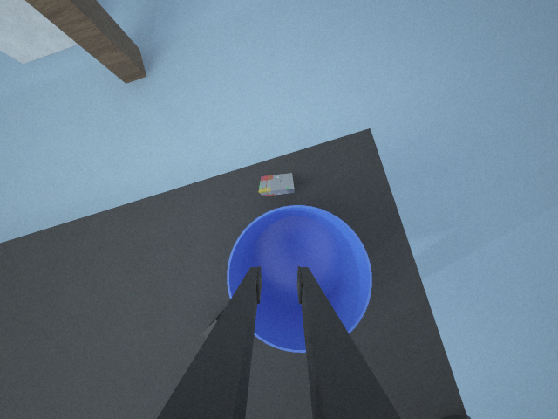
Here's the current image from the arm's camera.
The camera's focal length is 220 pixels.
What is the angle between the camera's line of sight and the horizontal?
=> 85 deg.
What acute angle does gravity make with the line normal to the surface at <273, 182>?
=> 55 deg.
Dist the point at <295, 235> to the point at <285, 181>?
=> 4.3 inches.
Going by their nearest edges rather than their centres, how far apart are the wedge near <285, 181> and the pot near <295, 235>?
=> 1.5 inches.
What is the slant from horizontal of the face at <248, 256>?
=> 85 deg.
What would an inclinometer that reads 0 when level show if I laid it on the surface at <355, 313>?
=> 89 deg.
